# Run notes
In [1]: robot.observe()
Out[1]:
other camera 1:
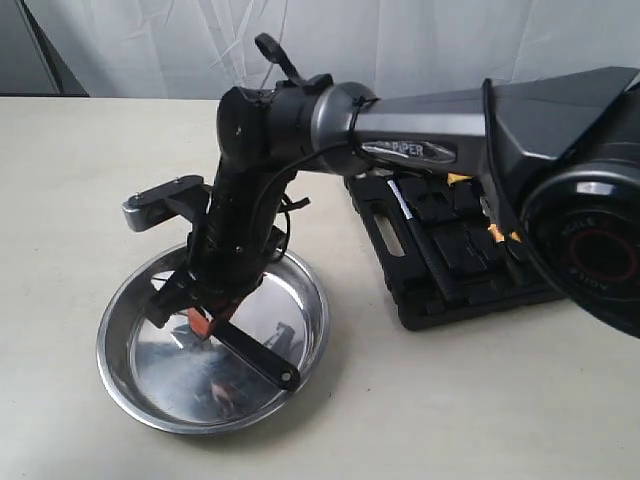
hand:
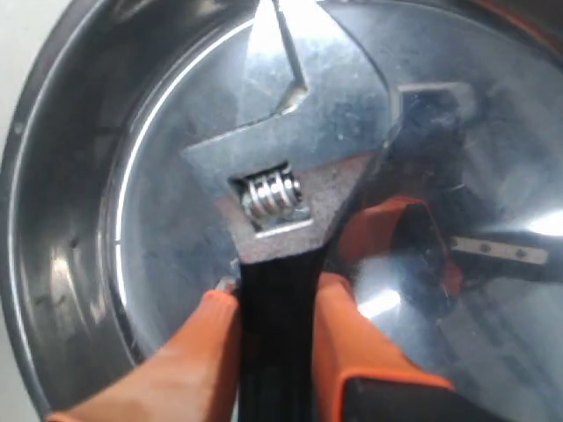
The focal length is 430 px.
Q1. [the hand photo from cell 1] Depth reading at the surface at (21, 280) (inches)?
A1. I'd estimate 6.3 in.

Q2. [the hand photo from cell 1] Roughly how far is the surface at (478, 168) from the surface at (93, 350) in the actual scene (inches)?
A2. They're about 6.2 in apart.

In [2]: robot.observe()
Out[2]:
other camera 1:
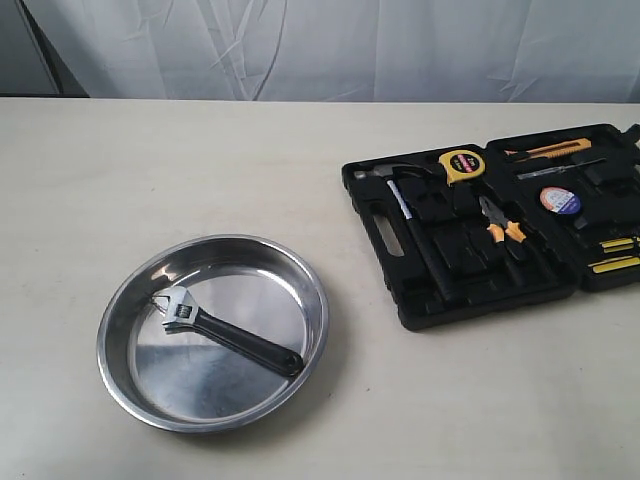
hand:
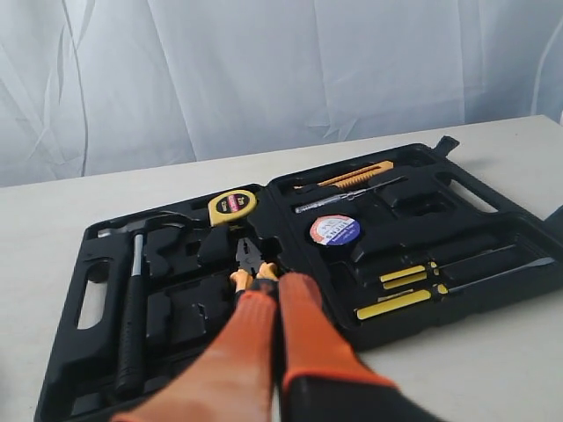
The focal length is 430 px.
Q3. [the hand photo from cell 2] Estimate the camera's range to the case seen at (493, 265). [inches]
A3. The case seen at (493, 265) sits about 14.4 in away.

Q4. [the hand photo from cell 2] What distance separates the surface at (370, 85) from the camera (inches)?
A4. Somewhere near 26.4 in.

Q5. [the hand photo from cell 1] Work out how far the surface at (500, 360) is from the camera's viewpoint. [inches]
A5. It's roughly 5.4 in from the lens.

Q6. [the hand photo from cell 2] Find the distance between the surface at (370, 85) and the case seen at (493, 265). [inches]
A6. About 15.0 in, straight-line.

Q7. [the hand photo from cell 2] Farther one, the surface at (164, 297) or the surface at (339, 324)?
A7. The surface at (164, 297) is the more distant one.

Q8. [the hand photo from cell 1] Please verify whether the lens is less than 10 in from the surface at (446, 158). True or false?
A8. True.

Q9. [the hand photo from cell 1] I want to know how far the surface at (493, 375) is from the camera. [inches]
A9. I'd estimate 5.5 in.

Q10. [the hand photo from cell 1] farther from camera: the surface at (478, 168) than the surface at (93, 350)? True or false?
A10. False.

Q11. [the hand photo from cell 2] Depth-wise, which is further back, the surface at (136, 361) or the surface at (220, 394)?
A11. I think the surface at (136, 361).

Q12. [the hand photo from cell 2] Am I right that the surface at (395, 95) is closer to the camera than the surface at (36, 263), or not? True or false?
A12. False.

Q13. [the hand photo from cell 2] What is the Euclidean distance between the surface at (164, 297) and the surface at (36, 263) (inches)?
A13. roughly 8.6 in

